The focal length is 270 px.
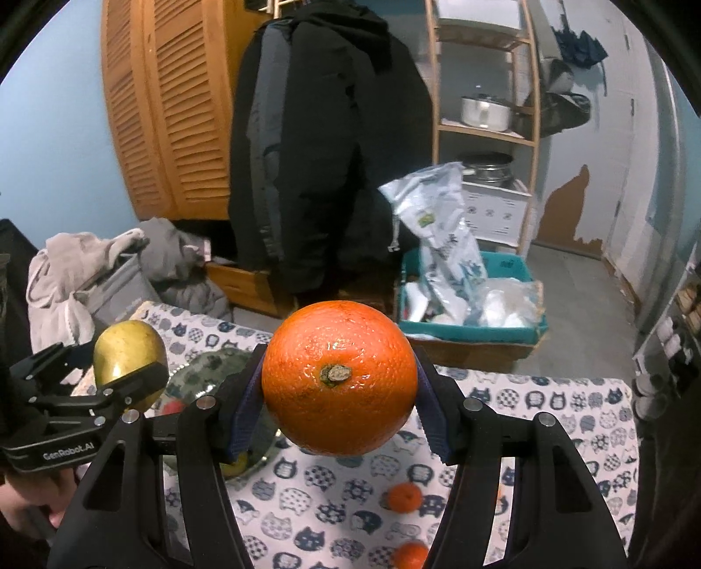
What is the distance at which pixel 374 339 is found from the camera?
8.9 centimetres

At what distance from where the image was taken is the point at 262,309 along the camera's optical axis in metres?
1.030

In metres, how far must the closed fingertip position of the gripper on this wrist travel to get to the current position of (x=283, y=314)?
0.940

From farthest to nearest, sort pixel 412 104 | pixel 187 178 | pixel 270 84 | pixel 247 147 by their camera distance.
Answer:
1. pixel 187 178
2. pixel 412 104
3. pixel 247 147
4. pixel 270 84

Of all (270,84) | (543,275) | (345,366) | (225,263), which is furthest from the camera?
(543,275)

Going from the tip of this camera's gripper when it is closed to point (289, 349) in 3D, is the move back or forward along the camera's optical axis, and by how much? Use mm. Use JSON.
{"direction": "back", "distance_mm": 41}

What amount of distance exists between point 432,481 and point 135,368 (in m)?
0.369

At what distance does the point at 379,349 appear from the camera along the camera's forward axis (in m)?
0.087

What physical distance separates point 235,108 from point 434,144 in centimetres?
53.0

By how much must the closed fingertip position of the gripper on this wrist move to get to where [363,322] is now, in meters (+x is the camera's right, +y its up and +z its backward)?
(0.008, 0.023, 0.036)

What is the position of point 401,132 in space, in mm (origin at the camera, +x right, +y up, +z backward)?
(146, 353, -553)

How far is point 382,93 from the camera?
1.677 ft

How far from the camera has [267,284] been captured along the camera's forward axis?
928 mm

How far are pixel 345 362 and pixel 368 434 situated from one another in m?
0.026

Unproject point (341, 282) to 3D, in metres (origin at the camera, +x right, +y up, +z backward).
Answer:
(0.008, 0.001, -0.987)

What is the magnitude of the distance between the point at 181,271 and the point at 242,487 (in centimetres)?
77.9

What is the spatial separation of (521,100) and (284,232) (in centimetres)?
90.7

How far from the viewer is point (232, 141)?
23.19 inches

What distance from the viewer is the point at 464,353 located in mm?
545

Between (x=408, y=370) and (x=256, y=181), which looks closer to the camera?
(x=408, y=370)

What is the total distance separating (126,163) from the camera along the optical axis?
32.34 inches

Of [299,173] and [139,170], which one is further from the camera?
[139,170]

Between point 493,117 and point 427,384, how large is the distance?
30.12 inches

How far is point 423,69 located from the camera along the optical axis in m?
0.697

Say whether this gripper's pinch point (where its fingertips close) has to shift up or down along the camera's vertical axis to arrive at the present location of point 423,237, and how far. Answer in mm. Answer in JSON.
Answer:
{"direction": "up", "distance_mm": 128}

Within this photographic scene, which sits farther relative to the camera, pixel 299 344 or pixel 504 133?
pixel 504 133

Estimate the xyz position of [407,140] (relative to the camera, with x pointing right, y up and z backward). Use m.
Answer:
(0.167, 0.345, -0.576)
